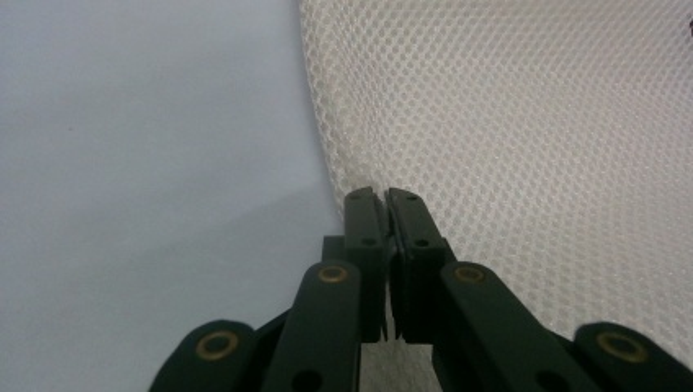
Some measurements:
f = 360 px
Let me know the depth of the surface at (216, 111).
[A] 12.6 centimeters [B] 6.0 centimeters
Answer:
[A] 12.6 centimeters
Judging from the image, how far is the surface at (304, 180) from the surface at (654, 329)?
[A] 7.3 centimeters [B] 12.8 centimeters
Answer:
[B] 12.8 centimeters
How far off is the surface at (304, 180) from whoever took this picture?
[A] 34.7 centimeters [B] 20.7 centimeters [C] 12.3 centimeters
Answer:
[C] 12.3 centimeters
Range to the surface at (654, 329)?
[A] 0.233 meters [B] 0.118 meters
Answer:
[B] 0.118 meters
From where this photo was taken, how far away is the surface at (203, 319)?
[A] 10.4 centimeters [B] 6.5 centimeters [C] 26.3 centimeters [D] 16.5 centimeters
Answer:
[A] 10.4 centimeters
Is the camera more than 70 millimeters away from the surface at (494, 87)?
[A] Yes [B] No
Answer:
[A] Yes
